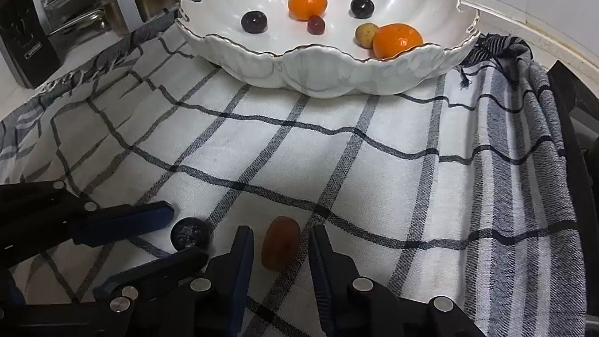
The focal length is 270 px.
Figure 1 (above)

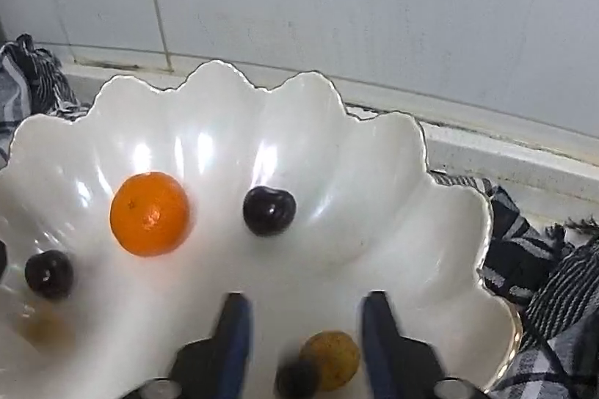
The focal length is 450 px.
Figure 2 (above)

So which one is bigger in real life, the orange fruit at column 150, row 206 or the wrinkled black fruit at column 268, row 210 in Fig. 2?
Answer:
The orange fruit
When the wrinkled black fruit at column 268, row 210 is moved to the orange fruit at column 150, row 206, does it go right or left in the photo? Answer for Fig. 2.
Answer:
Left
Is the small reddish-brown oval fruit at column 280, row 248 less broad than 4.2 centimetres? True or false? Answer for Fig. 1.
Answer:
True
